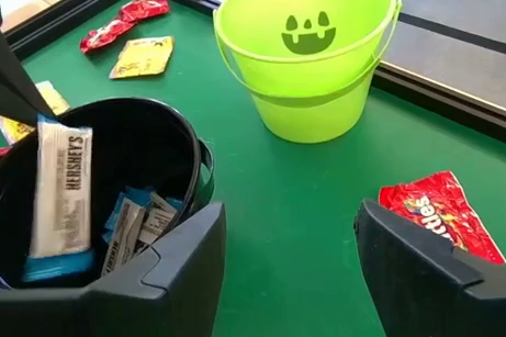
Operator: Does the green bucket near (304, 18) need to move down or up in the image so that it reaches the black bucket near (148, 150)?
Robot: down
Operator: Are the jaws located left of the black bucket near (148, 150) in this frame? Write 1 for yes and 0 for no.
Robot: 0
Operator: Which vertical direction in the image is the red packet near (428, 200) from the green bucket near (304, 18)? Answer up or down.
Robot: down
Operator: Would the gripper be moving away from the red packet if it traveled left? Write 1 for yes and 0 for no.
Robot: 1
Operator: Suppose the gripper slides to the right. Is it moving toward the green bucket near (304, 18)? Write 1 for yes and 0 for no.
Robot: 1
